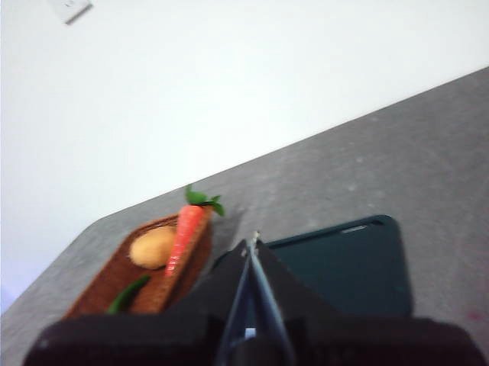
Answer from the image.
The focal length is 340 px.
**Question:** Find the tan potato in the camera frame (x right, y down, z forward) and report its coordinates in centimeters.
**Answer:** (-15.9, 10.8, 54.6)

**Question:** What is the position of the pepper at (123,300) in centimeters, measured from the camera along the axes x right, y down, z forward?
**Answer:** (-18.0, 16.9, 49.0)

